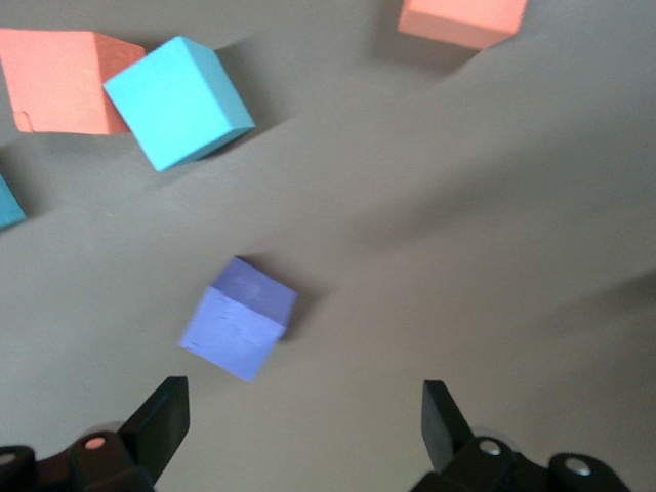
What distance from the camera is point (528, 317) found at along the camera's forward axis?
340mm

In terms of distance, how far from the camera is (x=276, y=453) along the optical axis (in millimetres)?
405

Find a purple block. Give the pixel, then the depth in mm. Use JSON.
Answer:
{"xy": [240, 319], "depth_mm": 291}

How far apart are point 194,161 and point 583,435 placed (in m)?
0.432

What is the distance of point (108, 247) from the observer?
344 millimetres

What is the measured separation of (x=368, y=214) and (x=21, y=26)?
295 millimetres

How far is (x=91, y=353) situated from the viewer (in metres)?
0.380

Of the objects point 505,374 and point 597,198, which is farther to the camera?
point 505,374

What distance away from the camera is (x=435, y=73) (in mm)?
285

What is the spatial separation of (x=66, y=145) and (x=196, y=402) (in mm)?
259

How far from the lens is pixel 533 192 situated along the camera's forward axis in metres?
0.307

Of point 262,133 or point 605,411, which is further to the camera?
point 605,411

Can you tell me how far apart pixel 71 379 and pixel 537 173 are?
46.5 cm

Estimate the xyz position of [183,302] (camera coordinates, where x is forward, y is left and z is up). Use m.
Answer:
(0.357, 0.132, -0.047)

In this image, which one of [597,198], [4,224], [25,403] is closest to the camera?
[597,198]

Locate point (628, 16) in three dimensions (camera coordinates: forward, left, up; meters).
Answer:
(0.267, -0.201, 0.158)

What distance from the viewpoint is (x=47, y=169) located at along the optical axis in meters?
0.325

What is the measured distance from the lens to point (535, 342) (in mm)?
347
